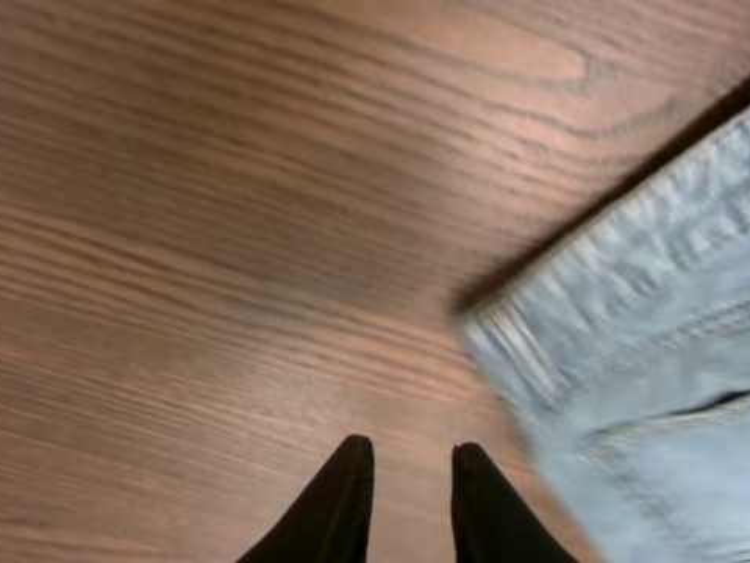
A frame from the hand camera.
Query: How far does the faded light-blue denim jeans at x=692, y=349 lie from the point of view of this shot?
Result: 22.9 cm
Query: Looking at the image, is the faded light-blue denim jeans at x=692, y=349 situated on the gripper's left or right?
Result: right
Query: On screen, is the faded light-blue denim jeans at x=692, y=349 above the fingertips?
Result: yes
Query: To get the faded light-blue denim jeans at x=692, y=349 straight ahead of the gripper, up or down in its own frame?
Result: down
